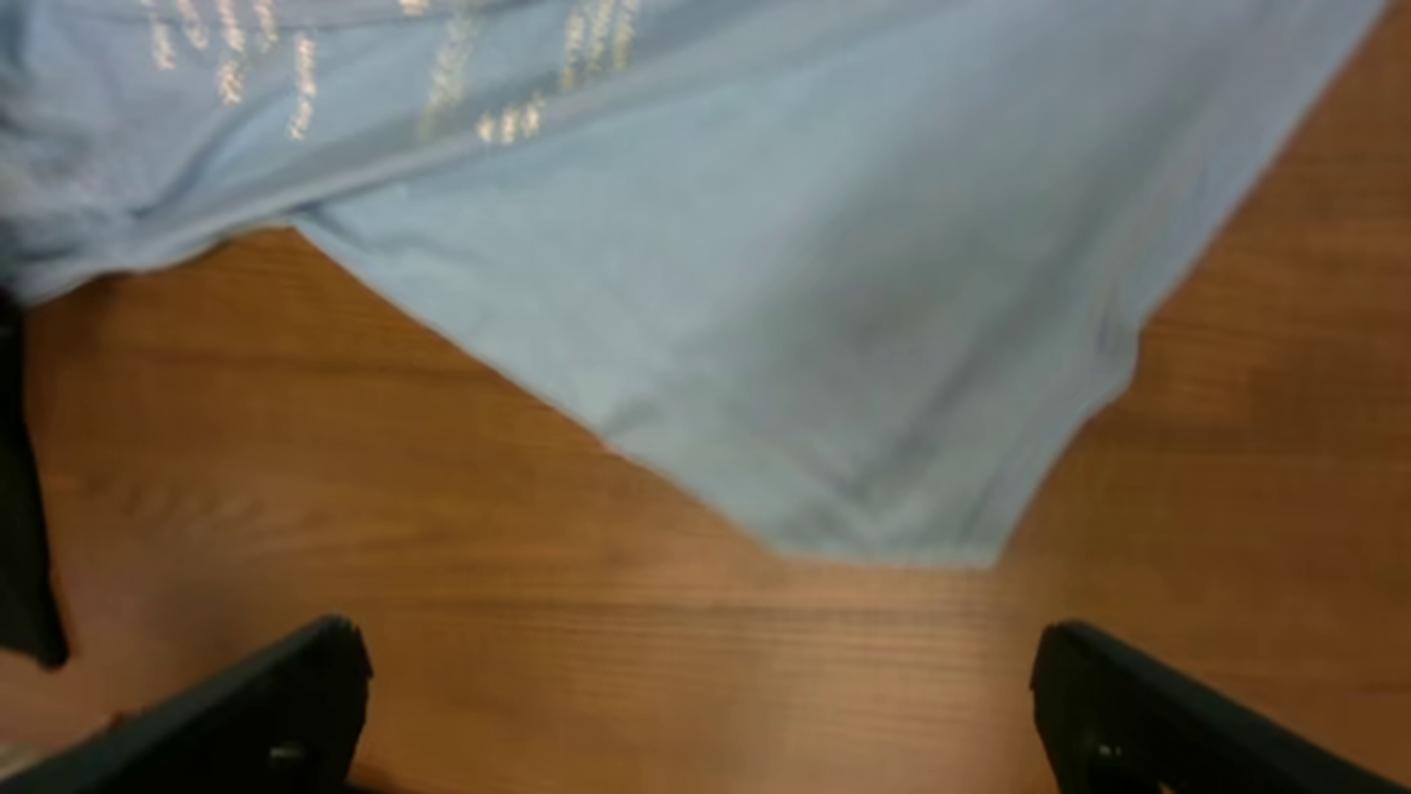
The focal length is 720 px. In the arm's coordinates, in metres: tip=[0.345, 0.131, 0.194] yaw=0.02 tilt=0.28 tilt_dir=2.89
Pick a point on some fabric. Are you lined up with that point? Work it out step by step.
Fabric: at (805, 228)
Spot straight below the gripper: (839, 310)
Gap right in the picture ≈ -0.014 m
Gap up in the picture ≈ 0.030 m
Picture right, in the arm's axes = (cos(yaw), sin(yaw)) = (cos(0.02), sin(0.02)) = (1.000, 0.020)
Picture up, in the arm's axes = (-sin(yaw), cos(yaw)) = (-0.020, 1.000)
Move = gap right × picture right + gap up × picture up = -0.014 × (1.000, 0.020) + 0.030 × (-0.020, 1.000) = (-0.015, 0.030) m
Goal = tip + move = (0.345, 0.131) + (-0.015, 0.030) = (0.330, 0.161) m
Distance to move = √((-0.015)² + 0.030²) = 0.034 m
Lined up (within 0.02 m)? 0.034 ≥ 0.02, so no
